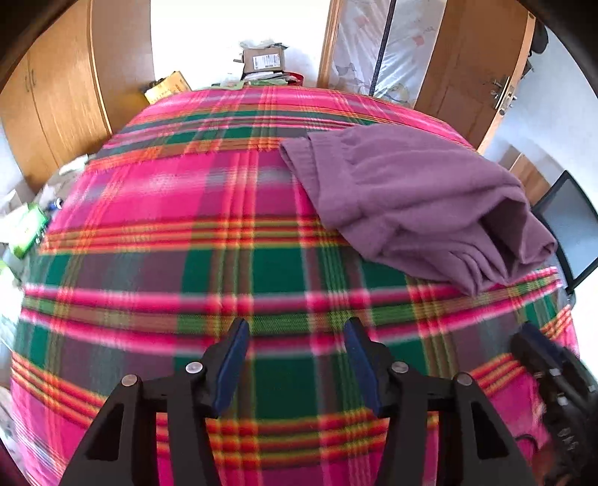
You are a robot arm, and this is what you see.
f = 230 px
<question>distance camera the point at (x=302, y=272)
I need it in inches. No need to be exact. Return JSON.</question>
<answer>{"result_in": 6}</answer>
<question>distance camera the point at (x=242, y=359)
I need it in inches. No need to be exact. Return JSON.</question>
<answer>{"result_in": 4}</answer>
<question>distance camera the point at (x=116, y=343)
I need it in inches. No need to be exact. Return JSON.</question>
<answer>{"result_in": 4}</answer>
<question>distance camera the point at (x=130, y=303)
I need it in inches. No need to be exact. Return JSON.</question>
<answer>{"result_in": 5}</answer>
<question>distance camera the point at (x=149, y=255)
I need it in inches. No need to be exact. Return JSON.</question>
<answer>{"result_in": 6}</answer>
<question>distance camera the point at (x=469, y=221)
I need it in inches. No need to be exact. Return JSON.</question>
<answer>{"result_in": 4}</answer>
